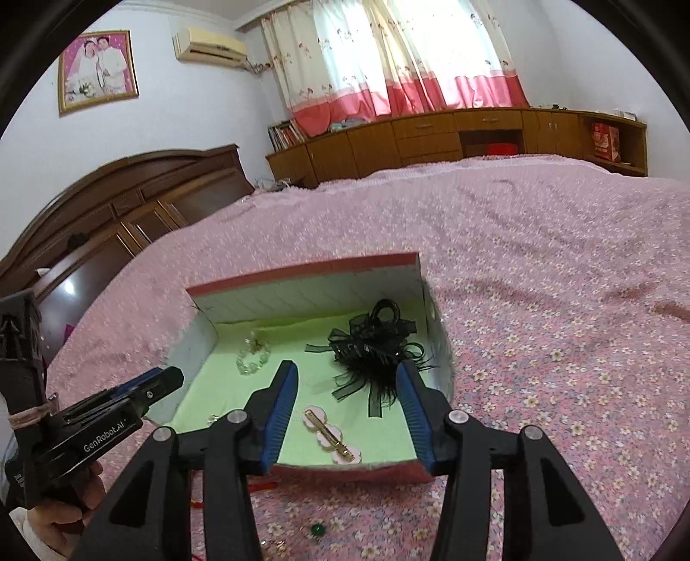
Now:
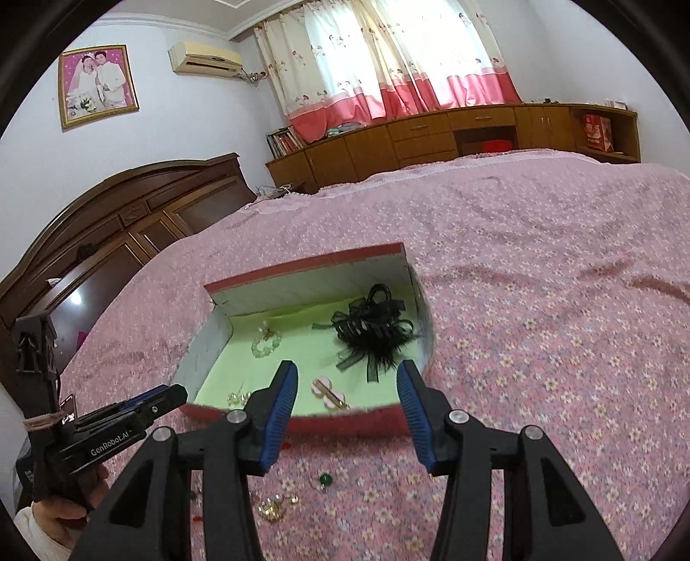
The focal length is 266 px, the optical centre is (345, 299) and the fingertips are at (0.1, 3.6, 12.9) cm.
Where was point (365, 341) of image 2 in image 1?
[367, 365]
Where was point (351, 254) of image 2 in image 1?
[355, 262]
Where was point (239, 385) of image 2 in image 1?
[221, 405]
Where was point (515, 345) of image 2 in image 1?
[540, 379]
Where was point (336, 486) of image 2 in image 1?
[329, 537]
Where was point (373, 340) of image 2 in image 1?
[377, 366]
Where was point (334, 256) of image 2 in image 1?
[335, 263]
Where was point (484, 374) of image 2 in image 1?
[505, 415]
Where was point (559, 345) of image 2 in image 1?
[587, 383]
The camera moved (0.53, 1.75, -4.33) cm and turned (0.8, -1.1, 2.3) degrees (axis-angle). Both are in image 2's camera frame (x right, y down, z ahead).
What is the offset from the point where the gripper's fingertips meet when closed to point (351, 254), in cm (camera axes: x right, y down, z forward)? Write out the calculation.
Match in image 1: (355, 262)
Lens distortion: too large to triangulate
Depth ~ 26.8 cm
Right of the camera = (x - centre x) * depth / focal length = (351 - 345) * 26.8 / 266 = 0.6 cm
Down from the camera = (y - centre y) * depth / focal length = (254 - 299) * 26.8 / 266 = -4.5 cm
From the fingertips = (right, down, depth) - fingertips = (0.6, -4.5, 26.8) - (0.1, 3.6, 12.9) = (0.5, -8.1, 13.9) cm
Is that point where the fingertips would close? no
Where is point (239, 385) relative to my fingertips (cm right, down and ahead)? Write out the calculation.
Match in image 1: (221, 405)
Lens distortion: too large to triangulate
Depth ~ 27.9 cm
Right of the camera ~ -12.4 cm
Down from the camera ~ 9.9 cm
From the fingertips = (right, down, depth) - fingertips = (-12.4, 9.9, 27.9) - (0.1, 3.6, 12.9) = (-12.5, 6.3, 15.0) cm
Is that point where the fingertips would close? no
